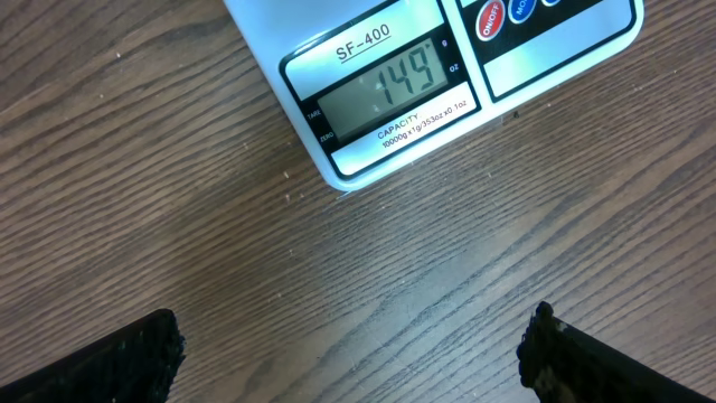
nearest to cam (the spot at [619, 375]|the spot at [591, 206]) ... the spot at [619, 375]
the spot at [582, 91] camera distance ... 17 centimeters
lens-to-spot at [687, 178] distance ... 19 centimeters
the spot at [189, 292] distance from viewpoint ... 18 centimeters
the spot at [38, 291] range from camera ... 18 centimeters
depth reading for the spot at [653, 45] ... 17 centimeters
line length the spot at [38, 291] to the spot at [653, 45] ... 32 centimeters
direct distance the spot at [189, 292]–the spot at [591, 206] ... 21 centimeters
